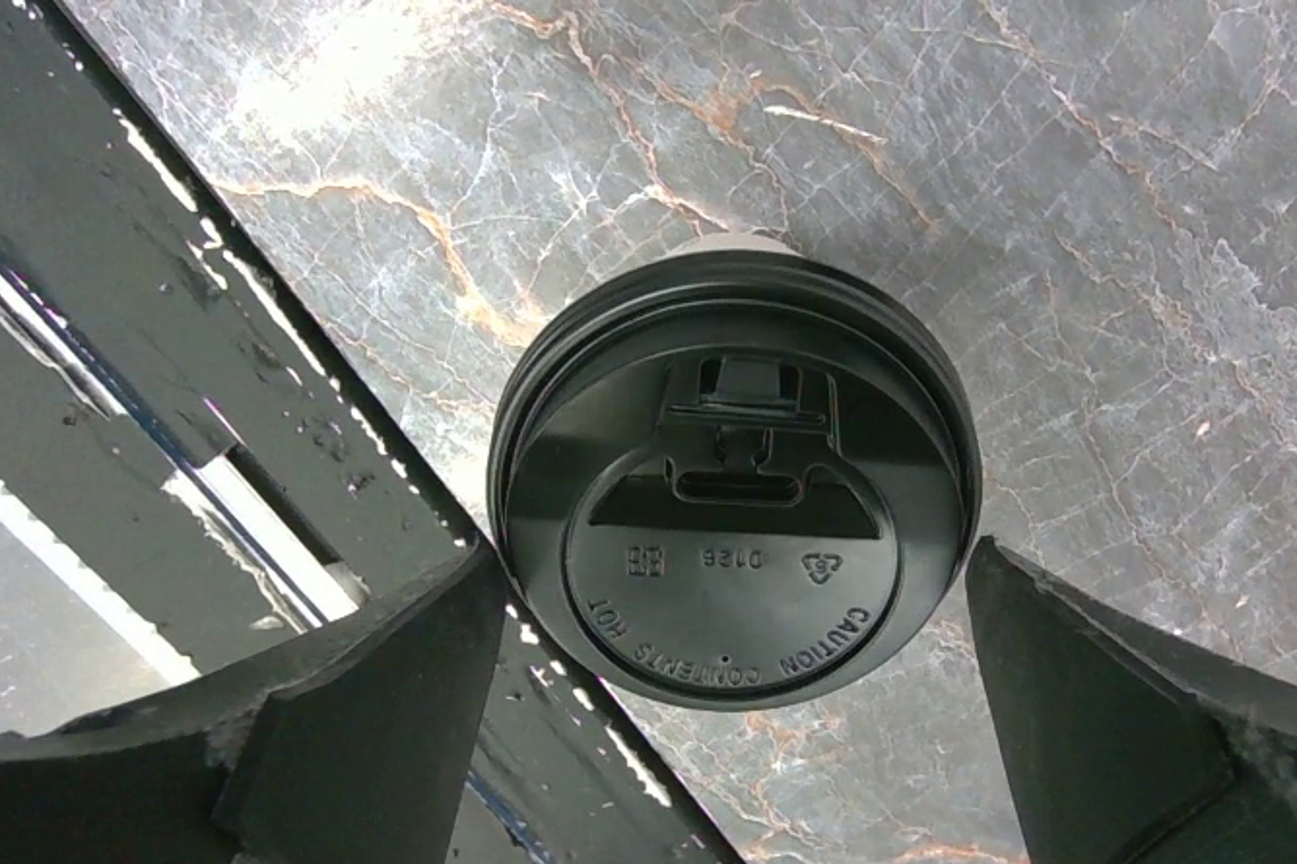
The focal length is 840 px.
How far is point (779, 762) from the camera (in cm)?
32.7
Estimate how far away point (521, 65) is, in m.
0.225
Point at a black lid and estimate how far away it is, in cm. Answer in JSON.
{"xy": [738, 465], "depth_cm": 13.8}
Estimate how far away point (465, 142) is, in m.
0.233
